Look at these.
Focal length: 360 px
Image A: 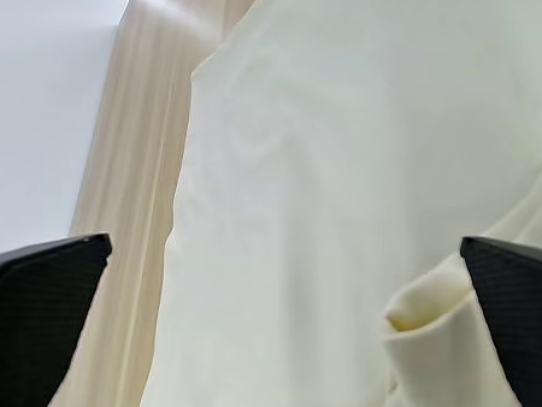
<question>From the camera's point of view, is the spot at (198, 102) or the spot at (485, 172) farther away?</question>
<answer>The spot at (198, 102)</answer>
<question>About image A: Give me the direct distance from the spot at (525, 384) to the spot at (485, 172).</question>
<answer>About 7.1 centimetres</answer>
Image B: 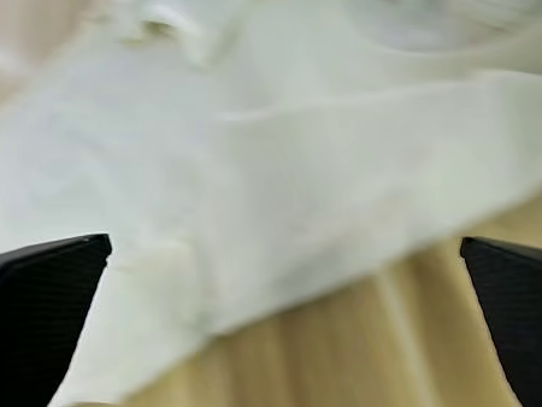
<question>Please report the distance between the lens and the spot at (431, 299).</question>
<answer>About 14.4 centimetres</answer>
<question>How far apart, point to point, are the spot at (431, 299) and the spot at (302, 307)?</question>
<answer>About 5.8 centimetres</answer>
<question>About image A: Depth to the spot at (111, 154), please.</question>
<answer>About 61.5 centimetres</answer>
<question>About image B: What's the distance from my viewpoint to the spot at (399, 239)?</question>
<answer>About 15.3 centimetres</answer>
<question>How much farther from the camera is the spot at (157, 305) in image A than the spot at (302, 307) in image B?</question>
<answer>14.2 centimetres</answer>
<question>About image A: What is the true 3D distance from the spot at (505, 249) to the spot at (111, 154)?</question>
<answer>About 63.1 centimetres</answer>
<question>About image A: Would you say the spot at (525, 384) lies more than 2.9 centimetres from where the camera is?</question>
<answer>Yes</answer>
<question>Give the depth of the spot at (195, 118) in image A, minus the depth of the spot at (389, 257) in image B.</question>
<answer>19.3 centimetres</answer>
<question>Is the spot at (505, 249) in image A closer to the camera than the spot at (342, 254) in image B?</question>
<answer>Yes</answer>
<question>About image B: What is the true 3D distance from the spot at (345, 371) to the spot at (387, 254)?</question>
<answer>About 5.4 centimetres</answer>
